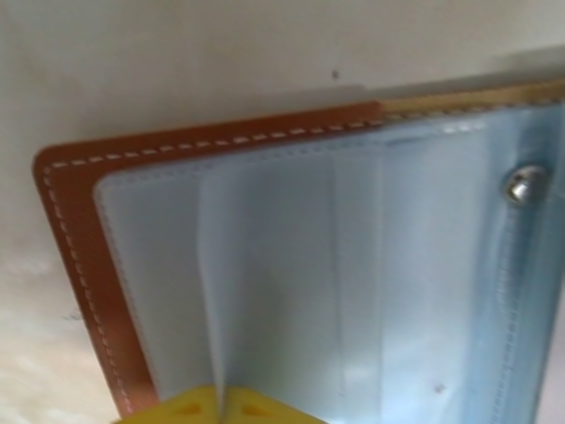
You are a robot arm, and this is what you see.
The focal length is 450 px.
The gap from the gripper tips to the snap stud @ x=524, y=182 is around 70 mm.
